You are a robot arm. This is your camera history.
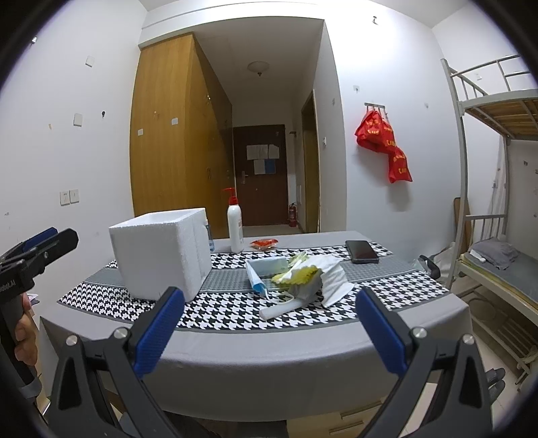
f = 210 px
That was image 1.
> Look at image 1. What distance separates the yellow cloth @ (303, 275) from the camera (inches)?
The depth is 13.7 inches.
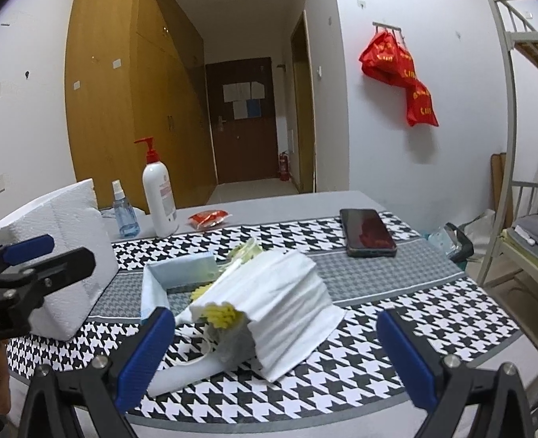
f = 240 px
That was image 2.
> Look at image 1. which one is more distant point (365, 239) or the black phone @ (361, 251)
Looks like point (365, 239).
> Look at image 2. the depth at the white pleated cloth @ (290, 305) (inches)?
7.6 inches or so.
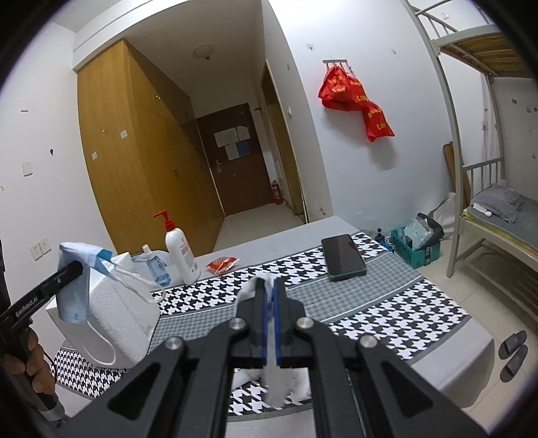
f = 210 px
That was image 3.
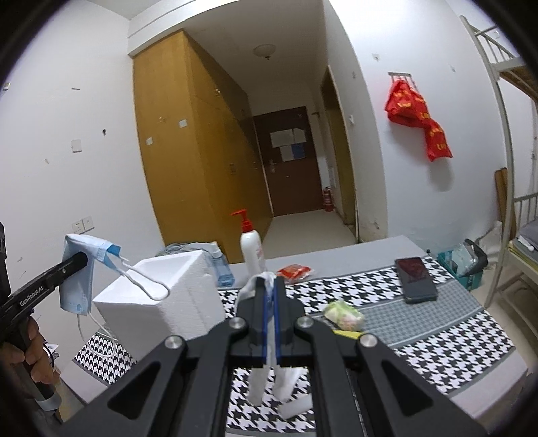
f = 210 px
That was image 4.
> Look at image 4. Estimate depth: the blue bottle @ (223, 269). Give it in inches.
About 21.6 inches.
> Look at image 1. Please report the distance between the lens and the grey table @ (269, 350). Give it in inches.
9.8 inches.
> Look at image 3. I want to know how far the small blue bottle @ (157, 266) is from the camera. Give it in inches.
I'd say 20.2 inches.
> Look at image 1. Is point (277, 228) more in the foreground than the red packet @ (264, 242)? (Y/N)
N
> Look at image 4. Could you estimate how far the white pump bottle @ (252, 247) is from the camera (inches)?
It's 18.8 inches away.
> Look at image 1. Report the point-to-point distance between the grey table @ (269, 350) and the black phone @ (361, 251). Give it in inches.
I'd say 16.2 inches.
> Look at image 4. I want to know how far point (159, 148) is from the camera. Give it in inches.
Depth: 57.0 inches.
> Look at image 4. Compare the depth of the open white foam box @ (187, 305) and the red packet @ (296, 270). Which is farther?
It's the red packet.
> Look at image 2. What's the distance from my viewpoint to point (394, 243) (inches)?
Maybe 13.1 inches.
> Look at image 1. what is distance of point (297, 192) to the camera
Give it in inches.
153.5 inches or so.
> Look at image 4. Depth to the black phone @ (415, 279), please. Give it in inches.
It's 14.1 inches away.
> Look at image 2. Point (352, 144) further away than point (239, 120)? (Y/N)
N
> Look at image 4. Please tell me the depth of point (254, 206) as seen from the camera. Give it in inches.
It's 111.3 inches away.
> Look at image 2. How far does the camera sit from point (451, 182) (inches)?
Around 54.7 inches.
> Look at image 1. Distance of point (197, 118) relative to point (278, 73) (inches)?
Approximately 63.8 inches.
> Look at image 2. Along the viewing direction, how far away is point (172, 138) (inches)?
The depth is 78.0 inches.
